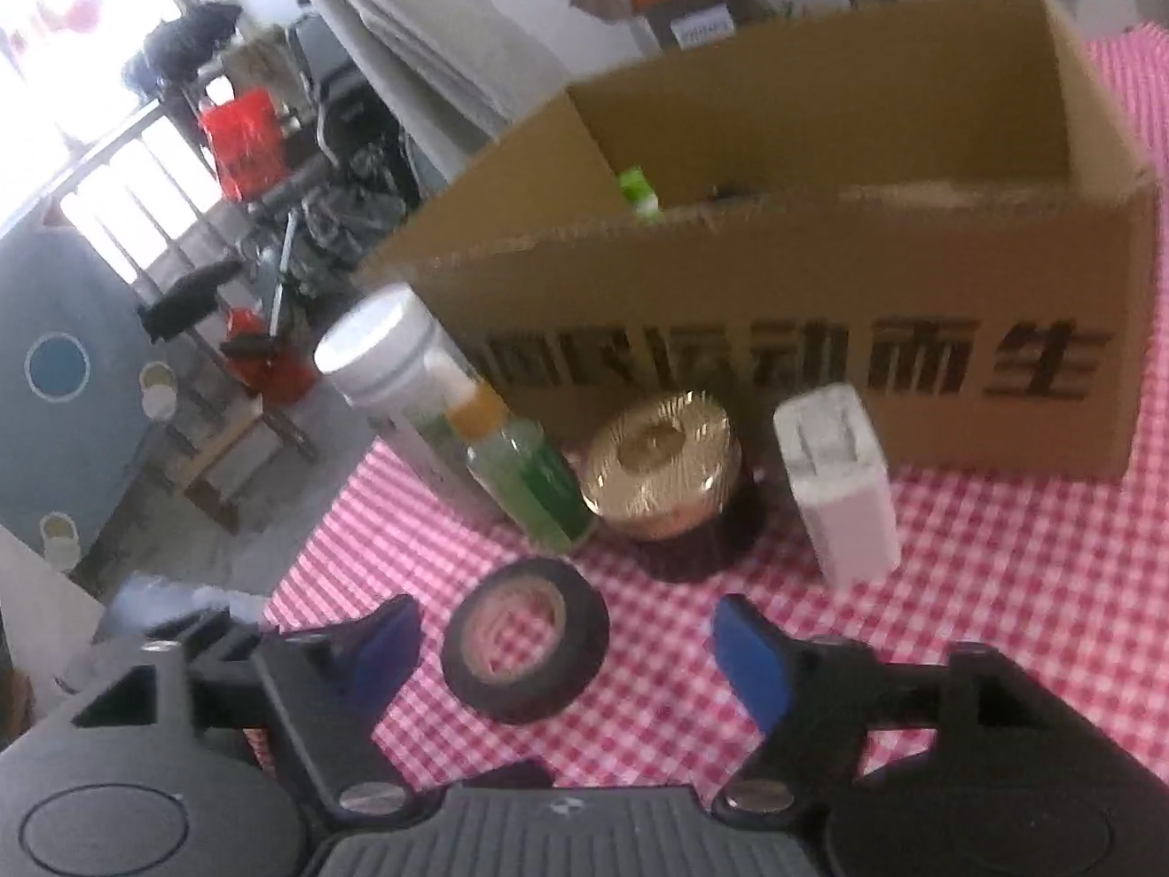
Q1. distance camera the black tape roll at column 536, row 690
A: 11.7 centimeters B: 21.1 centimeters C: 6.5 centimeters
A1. B

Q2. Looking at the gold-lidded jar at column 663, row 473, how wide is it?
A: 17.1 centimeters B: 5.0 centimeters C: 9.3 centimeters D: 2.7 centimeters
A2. B

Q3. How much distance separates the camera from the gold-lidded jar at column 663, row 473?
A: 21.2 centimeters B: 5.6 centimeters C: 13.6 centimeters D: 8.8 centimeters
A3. A

